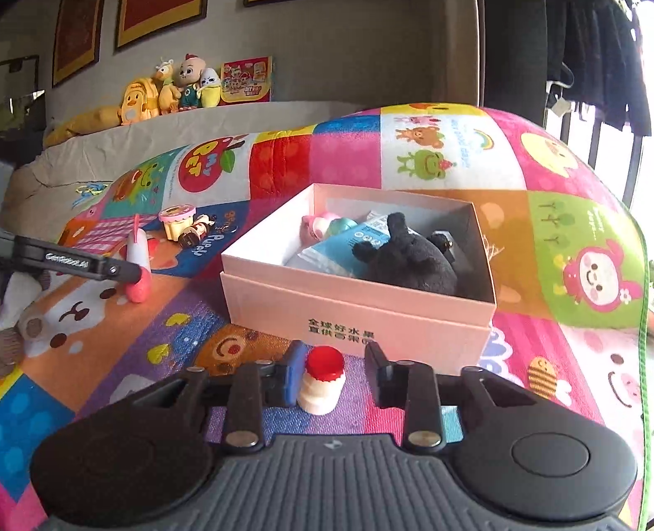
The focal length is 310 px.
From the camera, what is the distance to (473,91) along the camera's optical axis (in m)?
0.600

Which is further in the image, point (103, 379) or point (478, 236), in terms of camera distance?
point (478, 236)

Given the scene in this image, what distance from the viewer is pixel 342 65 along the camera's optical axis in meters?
1.056

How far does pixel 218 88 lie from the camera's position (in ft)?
3.896

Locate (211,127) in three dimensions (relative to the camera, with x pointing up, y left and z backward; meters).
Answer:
(0.550, 0.459, -1.085)

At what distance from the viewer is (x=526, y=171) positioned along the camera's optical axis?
35.3 centimetres

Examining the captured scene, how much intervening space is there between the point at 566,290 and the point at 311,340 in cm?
31.2

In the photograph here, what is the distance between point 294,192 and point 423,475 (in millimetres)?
426

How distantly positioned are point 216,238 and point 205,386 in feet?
1.197

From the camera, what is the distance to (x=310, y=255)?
0.302 m

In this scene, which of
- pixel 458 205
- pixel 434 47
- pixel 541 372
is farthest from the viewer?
pixel 434 47

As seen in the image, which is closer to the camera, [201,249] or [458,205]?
[458,205]

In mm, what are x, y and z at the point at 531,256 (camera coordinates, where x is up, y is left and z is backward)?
(13, -256, -326)

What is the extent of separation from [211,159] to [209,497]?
537mm

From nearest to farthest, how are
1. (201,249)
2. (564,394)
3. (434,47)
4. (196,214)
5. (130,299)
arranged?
(564,394), (130,299), (201,249), (196,214), (434,47)

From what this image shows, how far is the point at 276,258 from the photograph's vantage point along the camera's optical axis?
1.036ft

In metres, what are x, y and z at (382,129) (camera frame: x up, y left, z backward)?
(0.203, -0.081, -0.423)

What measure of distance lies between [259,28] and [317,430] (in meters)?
1.477

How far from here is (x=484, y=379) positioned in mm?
78

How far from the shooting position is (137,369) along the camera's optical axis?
0.659 ft

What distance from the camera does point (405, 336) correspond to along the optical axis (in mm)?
200

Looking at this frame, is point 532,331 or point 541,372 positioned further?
point 532,331

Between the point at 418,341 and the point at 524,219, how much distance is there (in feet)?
0.867
